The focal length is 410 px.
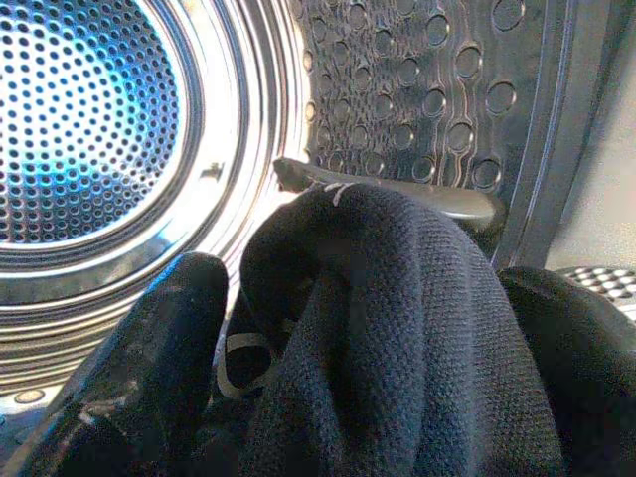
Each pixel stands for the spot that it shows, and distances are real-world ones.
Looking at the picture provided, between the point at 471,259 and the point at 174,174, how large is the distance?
49.9 centimetres

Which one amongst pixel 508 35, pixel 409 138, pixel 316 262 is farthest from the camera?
pixel 409 138

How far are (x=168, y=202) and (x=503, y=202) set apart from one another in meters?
0.402

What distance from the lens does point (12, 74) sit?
417 millimetres

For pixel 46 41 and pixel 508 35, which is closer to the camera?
pixel 508 35

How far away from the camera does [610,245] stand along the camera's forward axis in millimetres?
212

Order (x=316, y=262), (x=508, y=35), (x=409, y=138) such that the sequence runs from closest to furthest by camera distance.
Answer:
(x=316, y=262)
(x=508, y=35)
(x=409, y=138)

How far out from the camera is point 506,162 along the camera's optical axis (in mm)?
264

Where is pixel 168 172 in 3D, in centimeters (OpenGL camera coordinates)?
(-19.5, 8.3, -50.8)

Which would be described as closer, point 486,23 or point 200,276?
point 200,276

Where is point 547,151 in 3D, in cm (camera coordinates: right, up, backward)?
(12.9, 5.0, -23.3)

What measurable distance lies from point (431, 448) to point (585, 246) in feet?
0.694

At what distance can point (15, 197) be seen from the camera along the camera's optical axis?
0.432 m

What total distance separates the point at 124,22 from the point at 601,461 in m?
0.547

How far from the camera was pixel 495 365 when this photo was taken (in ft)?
0.213

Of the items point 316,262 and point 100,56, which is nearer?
point 316,262

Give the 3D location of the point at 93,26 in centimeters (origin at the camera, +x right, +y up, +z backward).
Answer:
(-25.1, 23.1, -43.9)

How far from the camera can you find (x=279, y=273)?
0.086 metres

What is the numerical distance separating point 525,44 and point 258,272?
23.7 cm

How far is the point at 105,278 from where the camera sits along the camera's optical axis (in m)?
0.476

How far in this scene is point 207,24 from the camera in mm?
481

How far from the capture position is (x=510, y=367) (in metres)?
0.066
